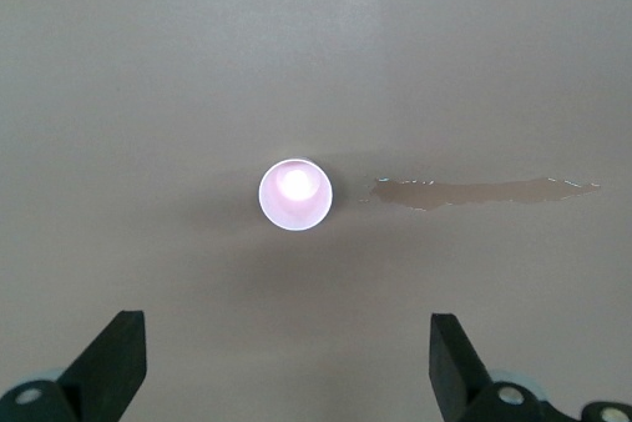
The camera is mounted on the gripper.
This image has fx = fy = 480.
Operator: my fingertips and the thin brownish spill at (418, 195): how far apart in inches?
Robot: 17.7 in
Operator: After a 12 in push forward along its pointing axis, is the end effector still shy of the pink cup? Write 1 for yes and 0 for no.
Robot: 1
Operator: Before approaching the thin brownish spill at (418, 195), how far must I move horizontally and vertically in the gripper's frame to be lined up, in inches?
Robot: 5.1 in to the right / 1.6 in down
